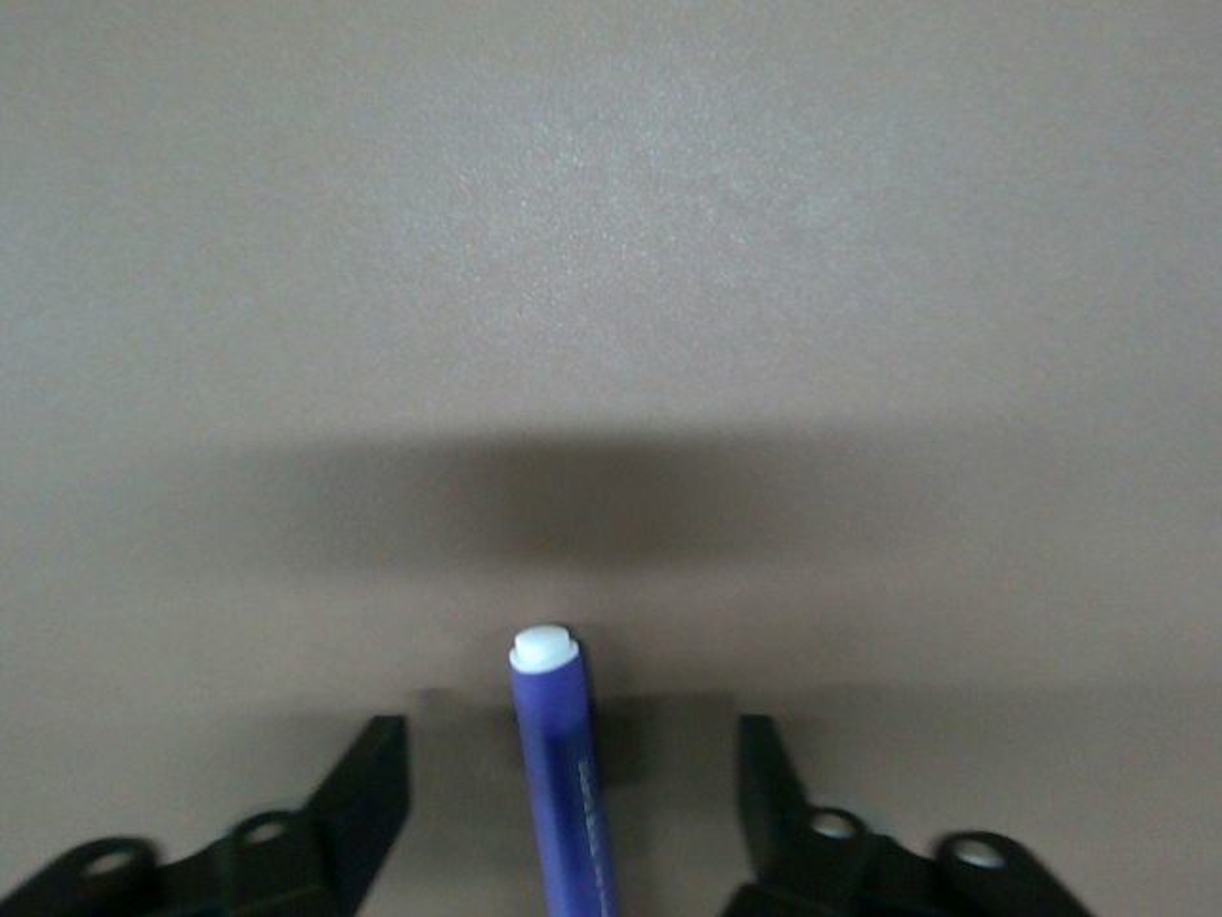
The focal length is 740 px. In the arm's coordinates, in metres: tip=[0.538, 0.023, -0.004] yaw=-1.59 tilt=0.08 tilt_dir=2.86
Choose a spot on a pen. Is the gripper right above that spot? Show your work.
Pen: at (568, 765)
Where the gripper would land: (570, 747)
Offset right in the image: about 0.000 m
Offset up in the image: about 0.000 m
Image right, in the arm's axes = (cos(yaw), sin(yaw)) = (cos(-1.59), sin(-1.59)) = (-0.019, -1.000)
Image up, in the arm's axes = (-sin(yaw), cos(yaw)) = (1.000, -0.019)
Move = offset right * image right + offset up * image up = 0.000 * (-0.019, -1.000) + 0.000 * (1.000, -0.019) = (0.000, 0.000) m
Target = tip + move = (0.538, 0.023) + (0.000, 0.000) = (0.538, 0.023) m
Distance to move = sqrt(0.000^2 + 0.000^2) = 0.000 m
Lined up (within 0.02 m)? 0.000 < 0.02, so yes
